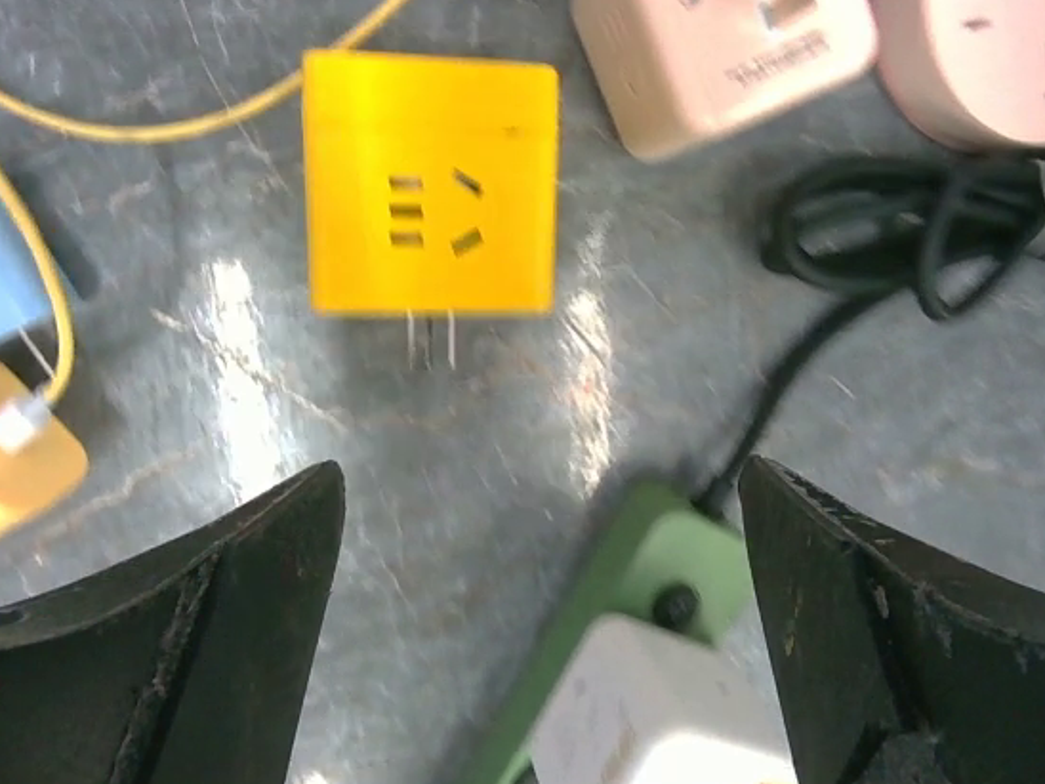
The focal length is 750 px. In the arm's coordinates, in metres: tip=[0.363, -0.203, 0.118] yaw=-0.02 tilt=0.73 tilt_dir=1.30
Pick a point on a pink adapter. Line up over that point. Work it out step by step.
Pink adapter: pixel (712, 27)
Going straight down, the gripper lands at: (476, 390)
Error right in the picture ~ 0.050 m
Error up in the picture ~ 0.098 m
Picture right, in the arm's axes = (cos(yaw), sin(yaw)) = (cos(-0.02), sin(-0.02)) = (1.000, -0.020)
Picture up, in the arm's axes = (-sin(yaw), cos(yaw)) = (0.020, 1.000)
Move = error right * picture right + error up * picture up = 0.050 * (1.000, -0.020) + 0.098 * (0.020, 1.000) = (0.052, 0.097) m
Goal = tip + move = (0.363, -0.203) + (0.052, 0.097) = (0.415, -0.106) m
Distance to move = sqrt(0.052**2 + 0.097**2) = 0.110 m
Lined up before moving (within 0.02 m)? 0.110 >= 0.02, so no
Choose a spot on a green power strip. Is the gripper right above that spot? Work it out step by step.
Green power strip: pixel (660, 546)
Going straight down, the gripper lands at: (476, 390)
Error right in the picture ~ 0.056 m
Error up in the picture ~ -0.050 m
Picture right, in the arm's axes = (cos(yaw), sin(yaw)) = (cos(-0.02), sin(-0.02)) = (1.000, -0.020)
Picture up, in the arm's axes = (-sin(yaw), cos(yaw)) = (0.020, 1.000)
Move = error right * picture right + error up * picture up = 0.056 * (1.000, -0.020) + (-0.050) * (0.020, 1.000) = (0.055, -0.051) m
Goal = tip + move = (0.363, -0.203) + (0.055, -0.051) = (0.418, -0.254) m
Distance to move = sqrt(0.055**2 + (-0.051)**2) = 0.075 m
Lined up (within 0.02 m)? 0.075 >= 0.02, so no
